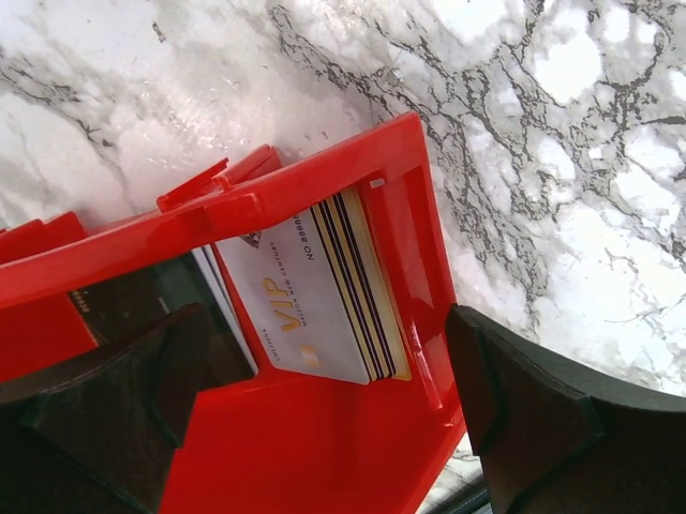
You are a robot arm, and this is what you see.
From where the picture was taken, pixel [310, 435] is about 17 cm away.
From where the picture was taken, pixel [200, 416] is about 20 cm away.
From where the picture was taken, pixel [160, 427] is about 11 cm away.
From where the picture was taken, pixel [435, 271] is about 15 cm away.
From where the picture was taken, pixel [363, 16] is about 14 cm away.
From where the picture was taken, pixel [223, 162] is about 16 cm away.
